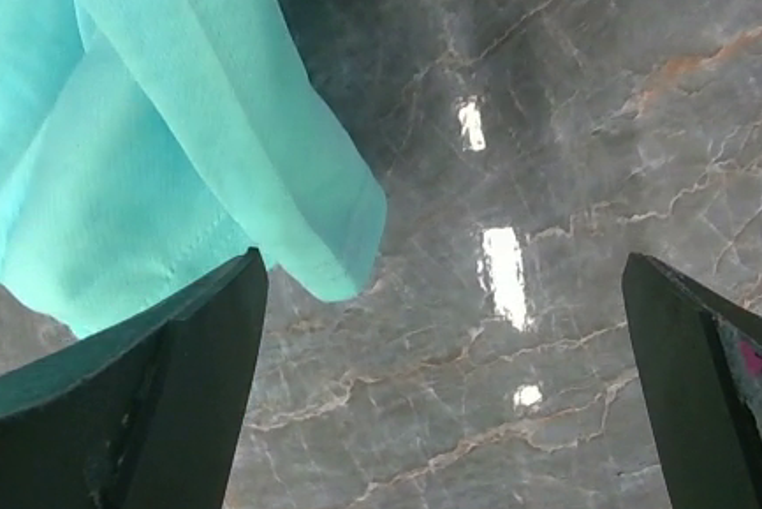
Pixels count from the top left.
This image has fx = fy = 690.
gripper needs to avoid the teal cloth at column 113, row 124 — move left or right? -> Right
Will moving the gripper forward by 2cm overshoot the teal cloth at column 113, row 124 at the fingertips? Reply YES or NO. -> NO
